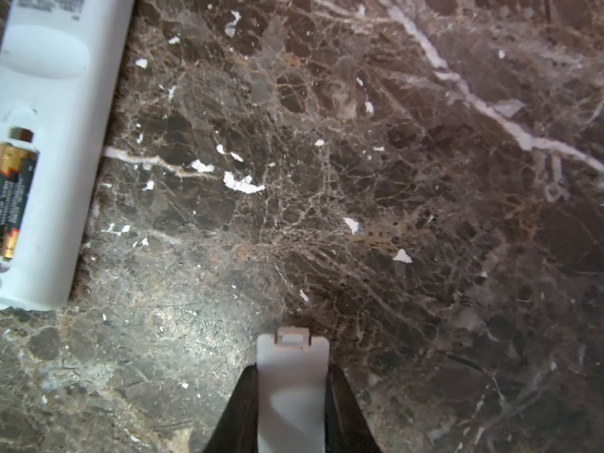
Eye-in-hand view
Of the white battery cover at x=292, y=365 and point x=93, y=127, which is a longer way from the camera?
point x=93, y=127
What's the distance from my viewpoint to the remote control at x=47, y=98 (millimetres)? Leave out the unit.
111
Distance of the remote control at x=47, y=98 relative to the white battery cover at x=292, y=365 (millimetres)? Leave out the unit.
151
